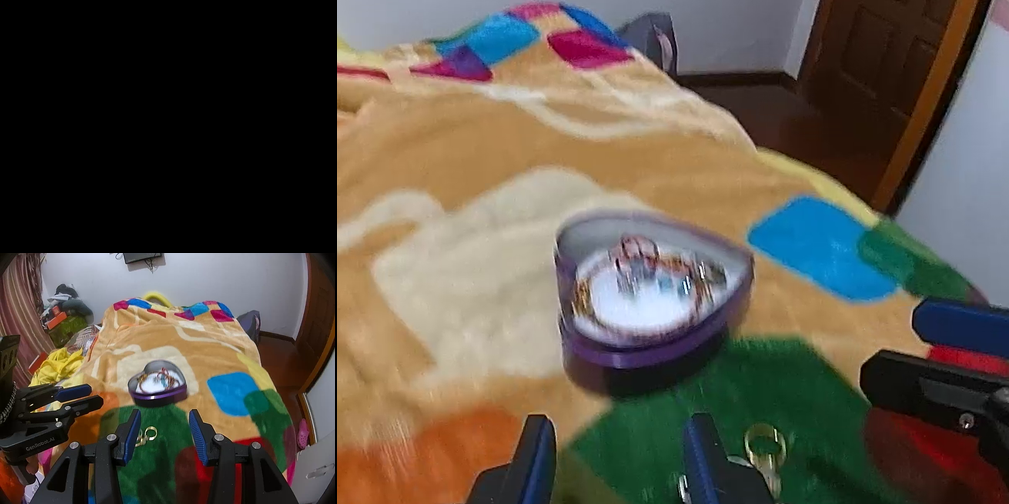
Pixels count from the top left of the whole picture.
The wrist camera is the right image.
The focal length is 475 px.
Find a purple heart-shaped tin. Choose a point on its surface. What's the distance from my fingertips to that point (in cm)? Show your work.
Where the fingertips would meet: at (620, 433), depth: about 13.1 cm
Purple heart-shaped tin: at (621, 352), depth: about 18.9 cm
Forward = object depth - fingertip depth = 18.9 - 13.1 = 5.8 cm
Right of the fingertips: about 0.0 cm
Down from the fingertips: about -1.8 cm
Straight-line distance = sqrt(forward^2 + right^2 + down^2) = sqrt(5.8^2 + 0.0^2 + (-1.8)^2) = 6.1 cm
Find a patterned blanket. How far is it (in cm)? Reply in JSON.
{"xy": [352, 199], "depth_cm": 26.8}
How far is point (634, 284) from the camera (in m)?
0.234
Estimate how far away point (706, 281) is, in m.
0.228
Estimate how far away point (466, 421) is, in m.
0.187
